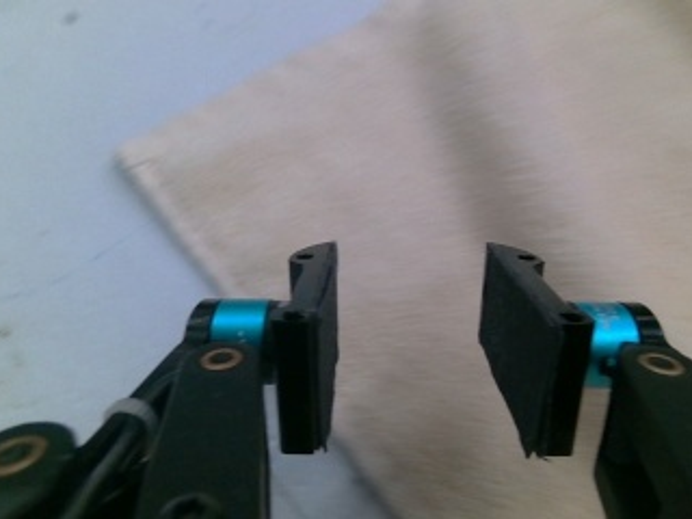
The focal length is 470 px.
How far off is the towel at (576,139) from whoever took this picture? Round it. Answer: 17 centimetres
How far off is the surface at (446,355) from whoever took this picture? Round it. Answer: 13 centimetres
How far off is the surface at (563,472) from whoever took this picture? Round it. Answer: 11 centimetres
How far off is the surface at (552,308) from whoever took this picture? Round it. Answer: 8 centimetres
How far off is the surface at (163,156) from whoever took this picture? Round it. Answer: 17 centimetres
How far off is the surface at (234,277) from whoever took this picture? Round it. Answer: 14 centimetres
